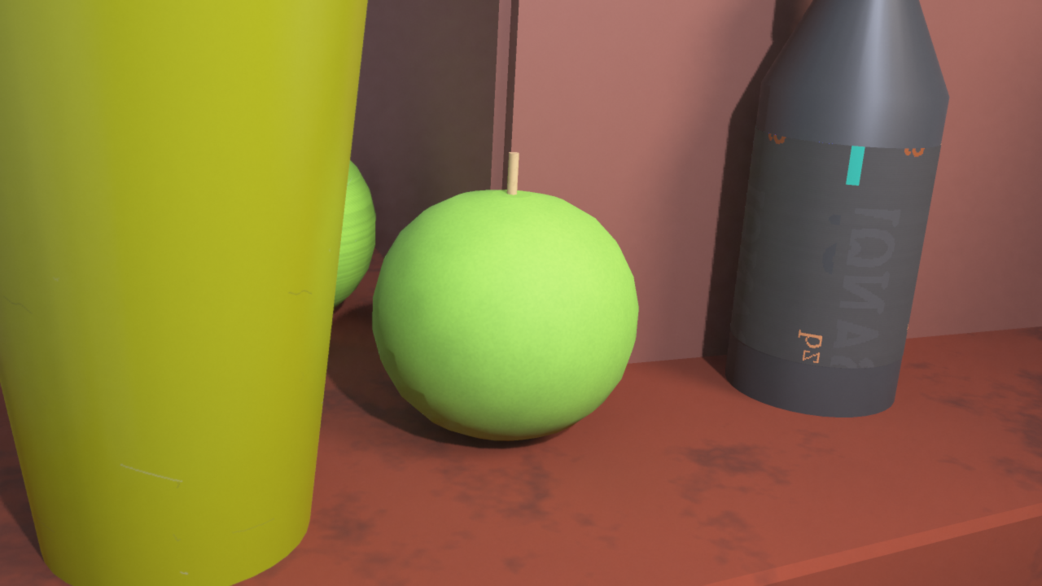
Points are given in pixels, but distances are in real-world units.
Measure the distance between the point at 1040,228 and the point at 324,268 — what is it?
28.7cm

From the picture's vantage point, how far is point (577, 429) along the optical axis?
26.0 centimetres

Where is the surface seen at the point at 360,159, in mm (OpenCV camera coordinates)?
(-74, -61, 447)

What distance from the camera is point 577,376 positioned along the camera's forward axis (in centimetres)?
22.6

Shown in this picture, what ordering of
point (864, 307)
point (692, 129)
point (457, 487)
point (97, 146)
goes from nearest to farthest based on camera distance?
point (97, 146)
point (457, 487)
point (864, 307)
point (692, 129)

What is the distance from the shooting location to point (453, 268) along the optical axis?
22.1cm

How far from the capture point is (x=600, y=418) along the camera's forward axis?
10.52 inches

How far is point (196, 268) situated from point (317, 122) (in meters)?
0.031

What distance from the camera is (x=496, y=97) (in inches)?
10.78

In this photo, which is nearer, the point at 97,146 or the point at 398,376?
the point at 97,146

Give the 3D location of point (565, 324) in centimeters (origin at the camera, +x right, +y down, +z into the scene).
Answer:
(1.0, 0.7, 22.1)

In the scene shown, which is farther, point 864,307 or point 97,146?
point 864,307

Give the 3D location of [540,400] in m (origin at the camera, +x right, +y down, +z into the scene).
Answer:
(0.004, 0.025, 0.225)

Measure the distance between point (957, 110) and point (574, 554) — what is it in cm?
21.7

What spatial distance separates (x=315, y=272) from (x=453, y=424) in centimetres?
7.1

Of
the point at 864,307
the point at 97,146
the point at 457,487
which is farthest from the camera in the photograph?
the point at 864,307

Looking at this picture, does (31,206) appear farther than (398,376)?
No

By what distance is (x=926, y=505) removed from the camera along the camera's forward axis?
230 mm

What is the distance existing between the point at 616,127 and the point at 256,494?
0.504 feet

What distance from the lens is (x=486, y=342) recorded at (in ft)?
0.715

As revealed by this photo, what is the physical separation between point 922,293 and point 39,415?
0.940 feet

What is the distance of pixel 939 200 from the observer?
1.098 ft

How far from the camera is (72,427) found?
16.6 centimetres
